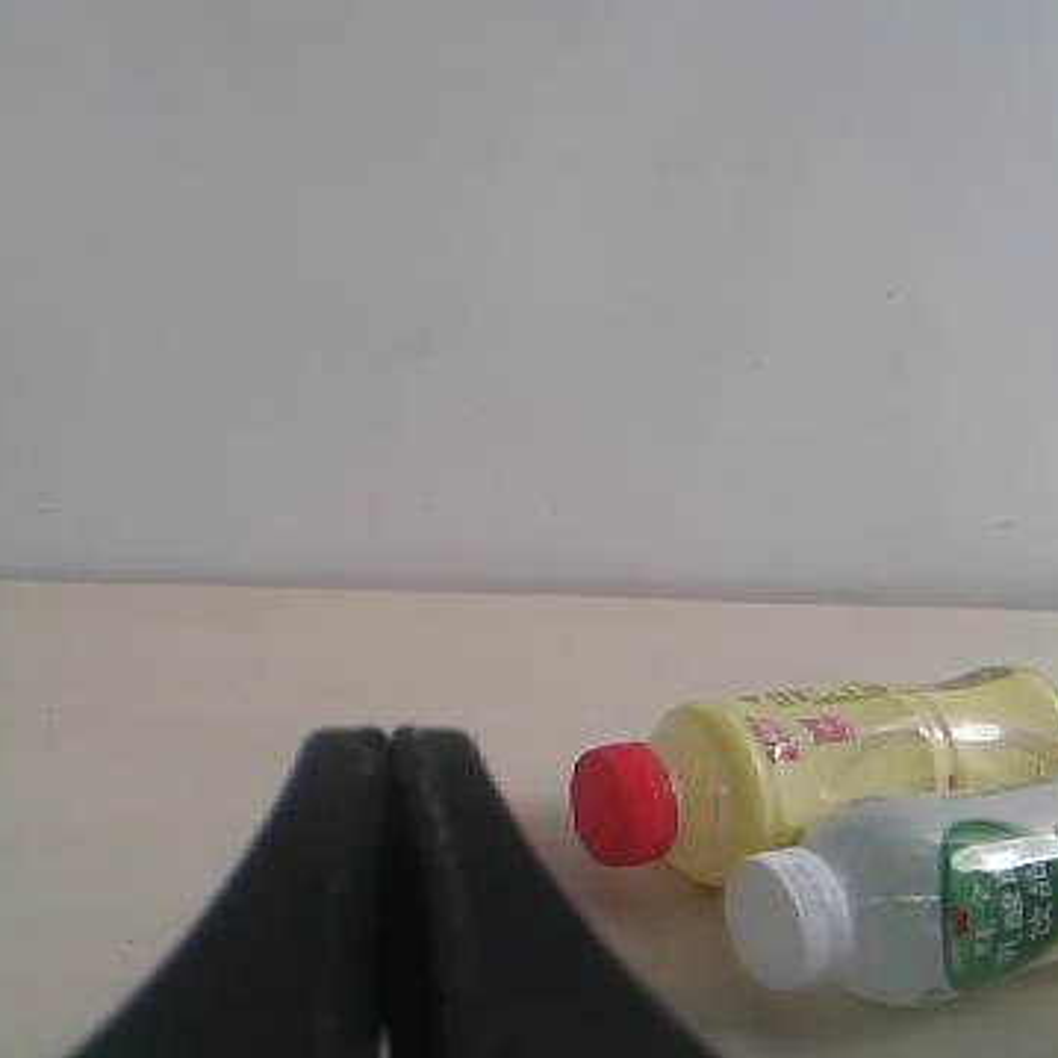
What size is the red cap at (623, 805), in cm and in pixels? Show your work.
Physical size ≈ 4.0 cm
Edges: (623, 744), (623, 864)
Size in pixels = 864 - 744 = 120 px
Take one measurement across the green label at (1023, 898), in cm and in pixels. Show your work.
Physical size ≈ 4.1 cm
Edges: (1020, 830), (1026, 965)
Size in pixels = sqrt((1026 - 1020)^2 + (965 - 830)^2) = 135 px
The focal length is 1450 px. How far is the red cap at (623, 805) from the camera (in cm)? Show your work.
Depth = focal length * physical size / size in pixels = 1450 * 4.0 / 120 = 48.3 cm
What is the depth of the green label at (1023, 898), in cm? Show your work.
Depth = focal length * physical size / size in pixels = 1450 * 4.1 / 135 = 44.0 cm
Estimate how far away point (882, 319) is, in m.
0.727
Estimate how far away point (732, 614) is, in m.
0.734
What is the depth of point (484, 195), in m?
0.673
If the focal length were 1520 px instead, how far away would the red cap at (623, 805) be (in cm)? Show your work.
Depth = focal length * physical size / size in pixels = 1520 * 4.0 / 120 = 50.7 cm
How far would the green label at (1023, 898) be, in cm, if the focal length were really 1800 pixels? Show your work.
Depth = focal length * physical size / size in pixels = 1800 * 4.1 / 135 = 54.7 cm
